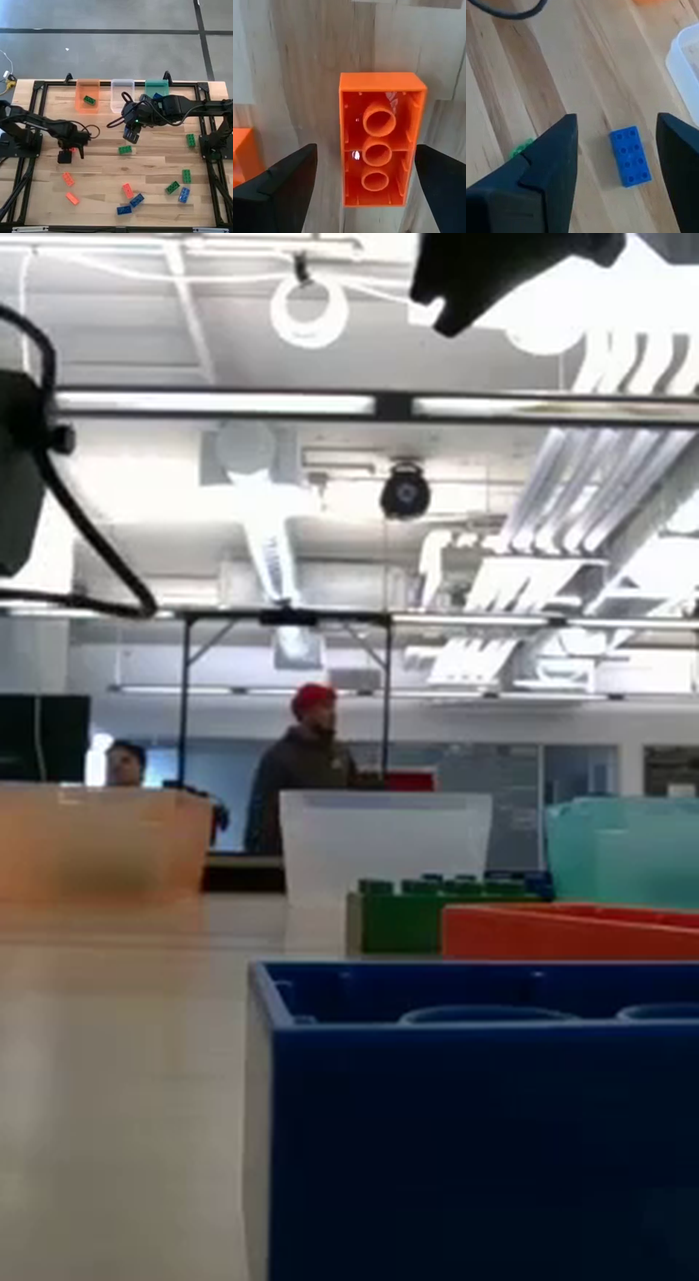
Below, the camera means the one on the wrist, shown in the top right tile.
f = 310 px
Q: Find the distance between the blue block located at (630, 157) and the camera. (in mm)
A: 352 mm from the camera.
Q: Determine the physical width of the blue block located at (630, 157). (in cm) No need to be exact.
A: Best guess: 3 cm.
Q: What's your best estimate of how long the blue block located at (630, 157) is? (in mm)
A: 64 mm.
